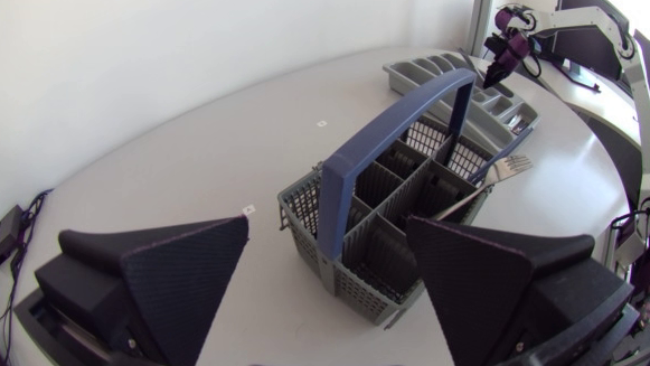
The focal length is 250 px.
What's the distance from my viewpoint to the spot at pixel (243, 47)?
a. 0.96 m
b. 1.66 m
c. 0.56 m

c

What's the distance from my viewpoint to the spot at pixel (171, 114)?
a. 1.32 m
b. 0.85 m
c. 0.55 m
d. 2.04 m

c

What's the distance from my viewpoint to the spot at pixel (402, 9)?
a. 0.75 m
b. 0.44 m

a

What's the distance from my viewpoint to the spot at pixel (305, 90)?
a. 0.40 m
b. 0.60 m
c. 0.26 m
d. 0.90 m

b

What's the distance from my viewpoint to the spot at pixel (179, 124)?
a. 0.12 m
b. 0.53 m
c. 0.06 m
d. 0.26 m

b

